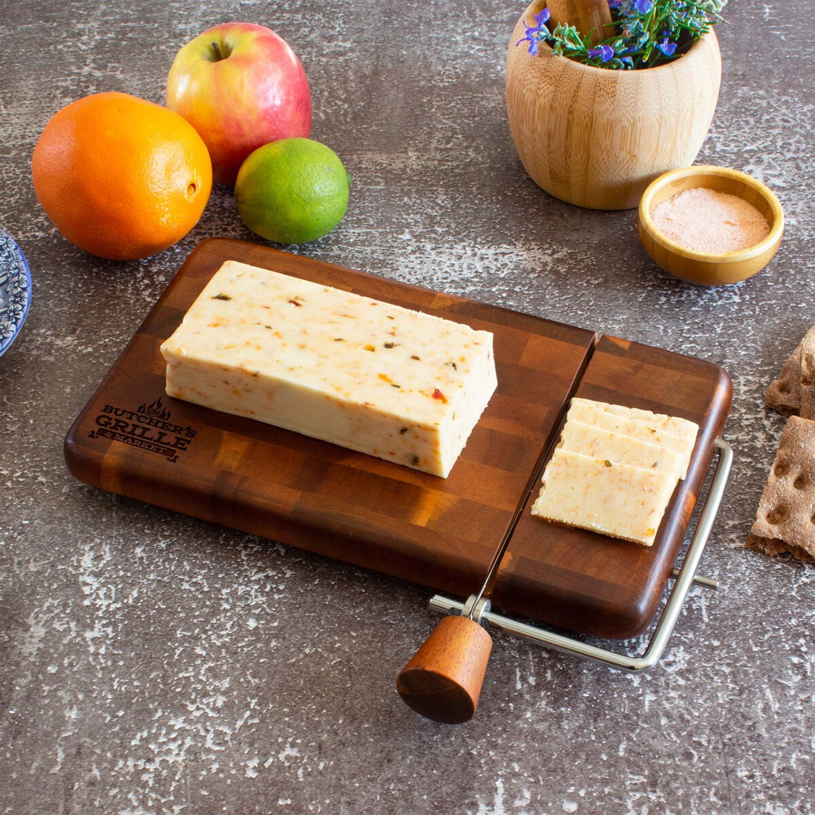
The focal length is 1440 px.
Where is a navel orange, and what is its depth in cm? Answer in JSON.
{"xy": [121, 176], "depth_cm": 69.1}
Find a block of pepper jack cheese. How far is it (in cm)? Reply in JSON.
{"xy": [332, 366], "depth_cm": 63.2}
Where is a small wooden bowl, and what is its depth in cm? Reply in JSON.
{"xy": [707, 261], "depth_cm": 70.9}
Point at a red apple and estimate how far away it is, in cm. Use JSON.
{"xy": [239, 93], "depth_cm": 74.6}
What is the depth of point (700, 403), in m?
0.65
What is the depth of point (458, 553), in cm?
60.8
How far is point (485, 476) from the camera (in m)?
0.63
